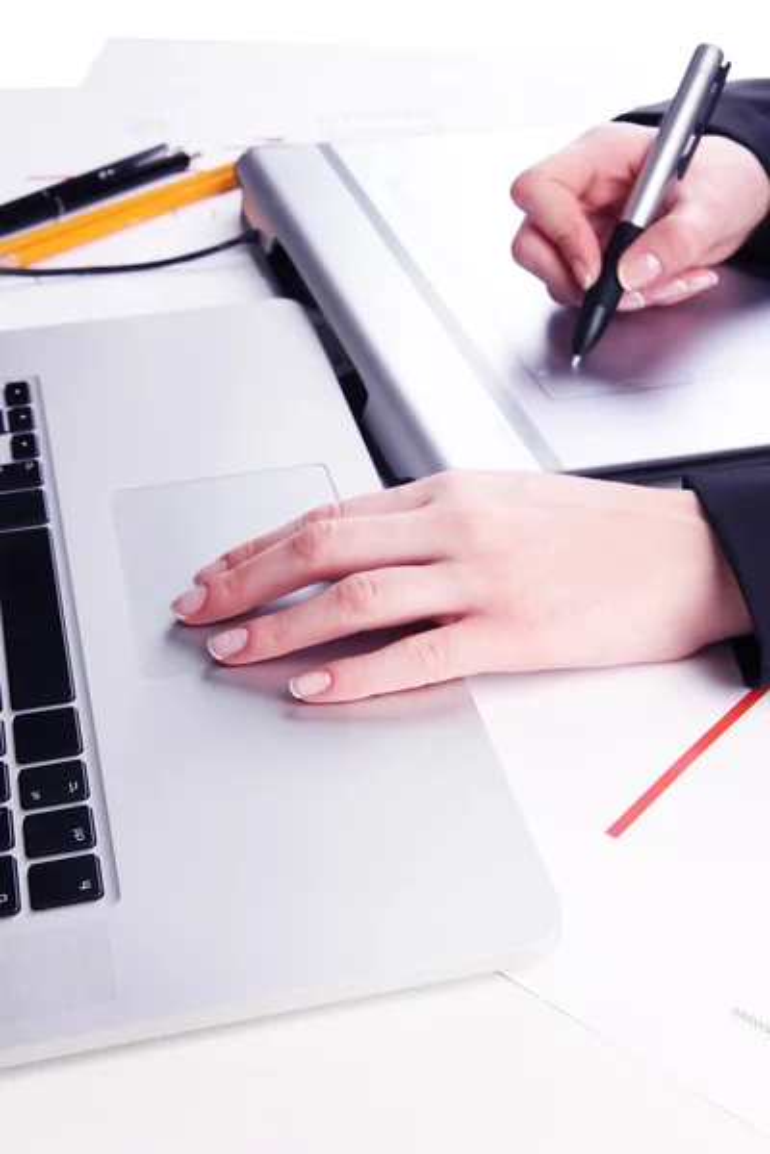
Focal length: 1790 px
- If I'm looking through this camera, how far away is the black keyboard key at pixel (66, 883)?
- 414 millimetres
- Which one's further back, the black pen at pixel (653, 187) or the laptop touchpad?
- The black pen
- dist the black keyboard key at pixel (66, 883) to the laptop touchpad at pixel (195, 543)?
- 122 millimetres
